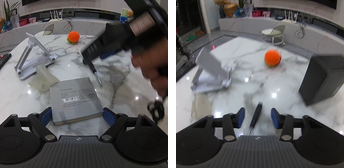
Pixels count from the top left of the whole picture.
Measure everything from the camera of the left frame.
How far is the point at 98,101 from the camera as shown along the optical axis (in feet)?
0.50

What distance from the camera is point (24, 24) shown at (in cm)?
126.7

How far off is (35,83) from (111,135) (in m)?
0.18

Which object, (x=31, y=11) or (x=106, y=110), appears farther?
(x=31, y=11)

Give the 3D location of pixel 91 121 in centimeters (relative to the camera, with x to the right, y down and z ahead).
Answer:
(1.1, 5.9, 14.4)

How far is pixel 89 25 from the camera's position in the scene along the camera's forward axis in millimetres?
1213

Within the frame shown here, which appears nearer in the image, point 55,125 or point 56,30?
point 55,125

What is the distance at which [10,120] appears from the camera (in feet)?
0.23

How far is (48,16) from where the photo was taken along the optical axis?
49.59 inches

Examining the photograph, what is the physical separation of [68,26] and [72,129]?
56.32 inches

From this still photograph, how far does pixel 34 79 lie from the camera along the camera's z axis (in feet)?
0.64

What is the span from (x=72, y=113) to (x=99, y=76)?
11.9 centimetres

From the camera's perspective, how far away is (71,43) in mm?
355

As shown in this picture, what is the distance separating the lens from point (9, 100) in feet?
0.55

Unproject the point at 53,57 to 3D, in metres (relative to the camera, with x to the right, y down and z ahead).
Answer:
(-0.083, -0.075, 0.253)

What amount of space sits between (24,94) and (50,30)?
1274 millimetres

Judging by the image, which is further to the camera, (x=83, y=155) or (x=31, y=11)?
(x=31, y=11)
